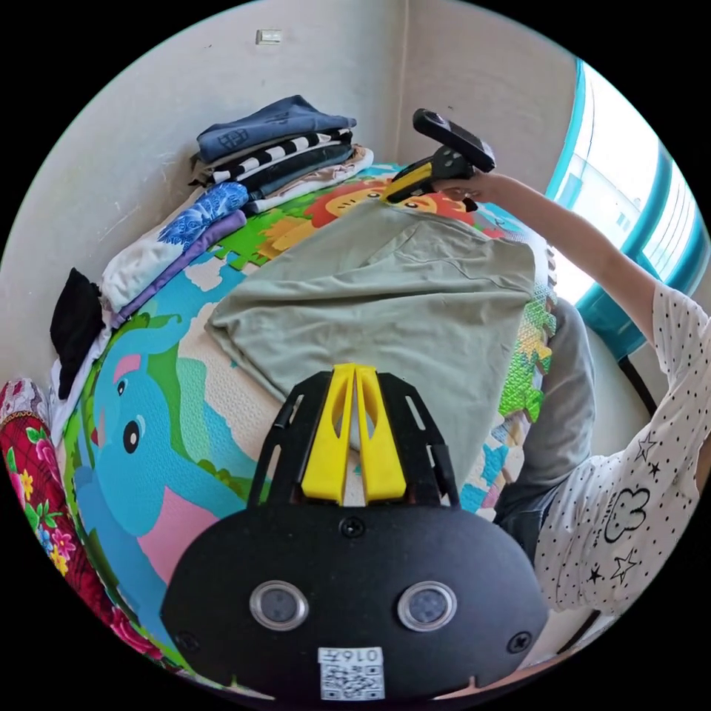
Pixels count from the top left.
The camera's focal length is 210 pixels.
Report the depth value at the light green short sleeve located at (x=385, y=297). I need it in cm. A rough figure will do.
32 centimeters

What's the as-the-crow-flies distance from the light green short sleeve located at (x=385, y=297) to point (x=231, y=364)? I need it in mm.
264 millimeters

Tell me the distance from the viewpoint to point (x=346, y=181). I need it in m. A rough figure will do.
0.64 meters

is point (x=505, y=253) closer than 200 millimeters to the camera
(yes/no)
no

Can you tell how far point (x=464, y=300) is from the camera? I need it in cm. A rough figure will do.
31 centimeters

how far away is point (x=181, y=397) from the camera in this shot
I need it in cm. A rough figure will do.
26 centimeters

